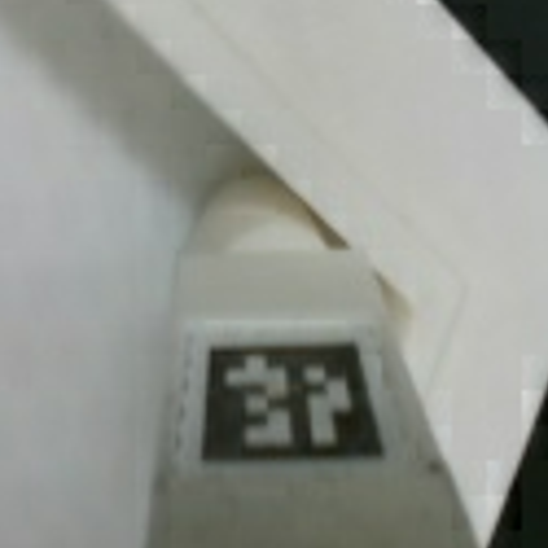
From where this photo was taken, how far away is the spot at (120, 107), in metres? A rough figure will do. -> Roughly 0.14 m.
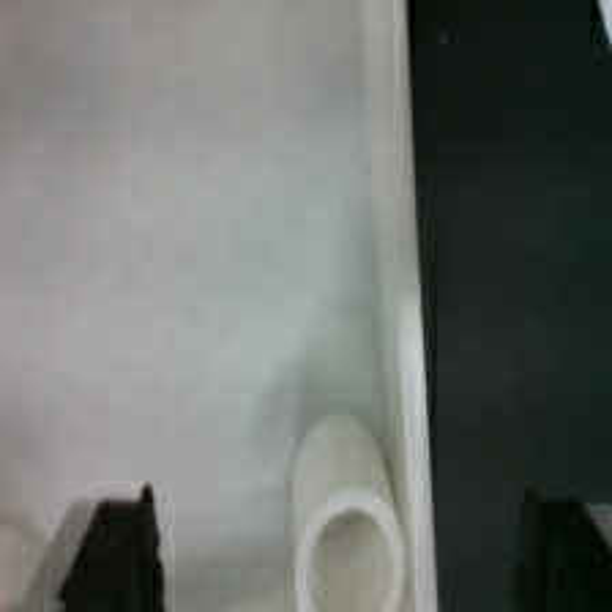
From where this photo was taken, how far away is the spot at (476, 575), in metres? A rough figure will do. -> Roughly 0.17 m.
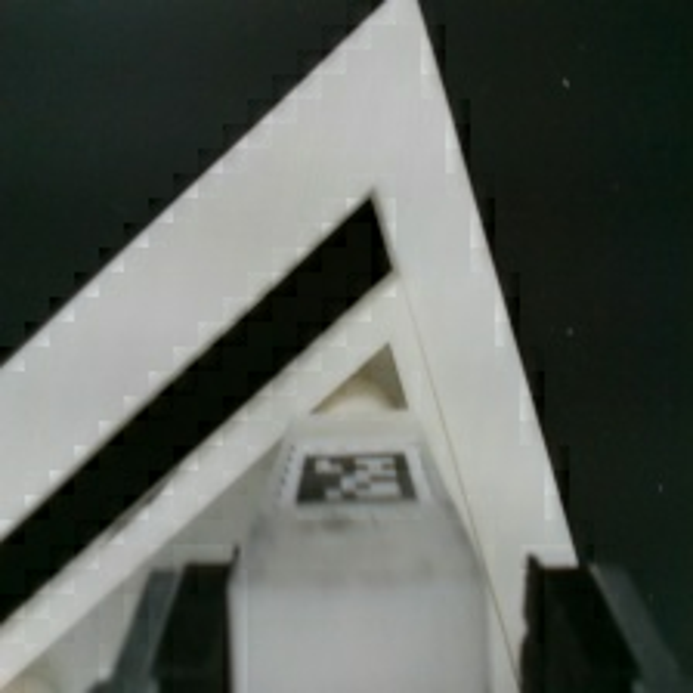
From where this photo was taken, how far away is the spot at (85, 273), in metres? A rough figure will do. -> Roughly 0.15 m.
